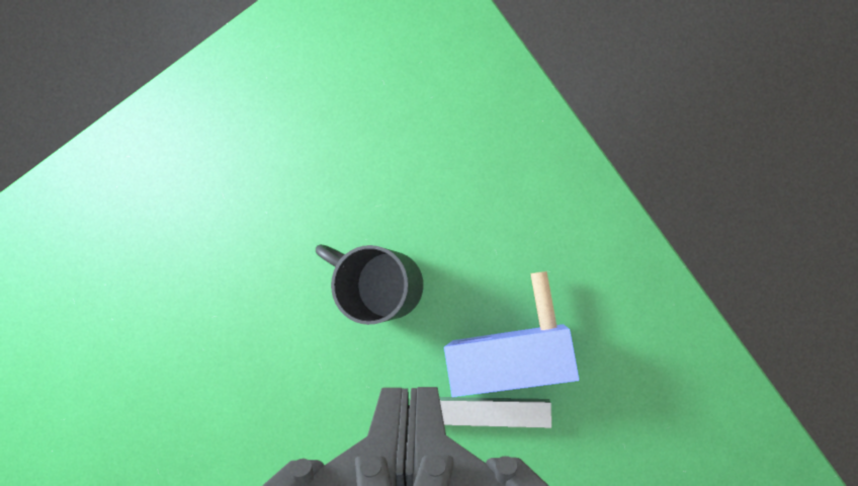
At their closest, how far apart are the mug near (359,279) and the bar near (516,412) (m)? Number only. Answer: 0.083
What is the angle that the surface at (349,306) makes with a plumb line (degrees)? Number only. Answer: 0
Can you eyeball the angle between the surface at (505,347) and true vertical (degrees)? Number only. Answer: 90
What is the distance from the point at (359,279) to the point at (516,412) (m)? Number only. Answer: 0.202
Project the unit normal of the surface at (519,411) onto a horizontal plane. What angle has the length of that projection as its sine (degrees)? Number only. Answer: 0
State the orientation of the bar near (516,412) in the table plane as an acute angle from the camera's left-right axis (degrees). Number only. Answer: 1
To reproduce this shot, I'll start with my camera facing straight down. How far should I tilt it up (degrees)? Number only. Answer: 11
